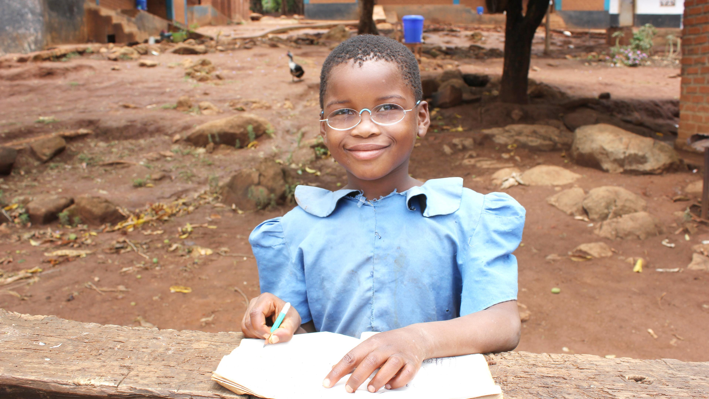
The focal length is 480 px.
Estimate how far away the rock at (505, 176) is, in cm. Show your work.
Endpoints: (491, 181), (520, 172)
Actual size ≈ 33.4 cm
Size in the image = √((520 - 491)² + (181 - 172)²) = 30 px
Depth = focal length · actual size / size in the image = 480 · 33.4 / 30 = 534.4 cm
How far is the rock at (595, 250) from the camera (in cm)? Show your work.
Endpoints: (573, 251), (612, 251)
Actual size ≈ 31.1 cm
Size in the image = 612 - 573 = 39 px
Depth = focal length · actual size / size in the image = 480 · 31.1 / 39 = 382.8 cm
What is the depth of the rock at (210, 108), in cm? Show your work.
Endpoints: (199, 108), (218, 108)
Actual size ≈ 29.8 cm
Size in the image = 218 - 199 = 19 px
Depth = focal length · actual size / size in the image = 480 · 29.8 / 19 = 752.8 cm
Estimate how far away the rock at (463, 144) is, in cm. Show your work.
Endpoints: (451, 143), (474, 142)
Actual size ≈ 30.2 cm
Size in the image = √((474 - 451)² + (143 - 142)²) = 23 px
Depth = focal length · actual size / size in the image = 480 · 30.2 / 23 = 630.3 cm
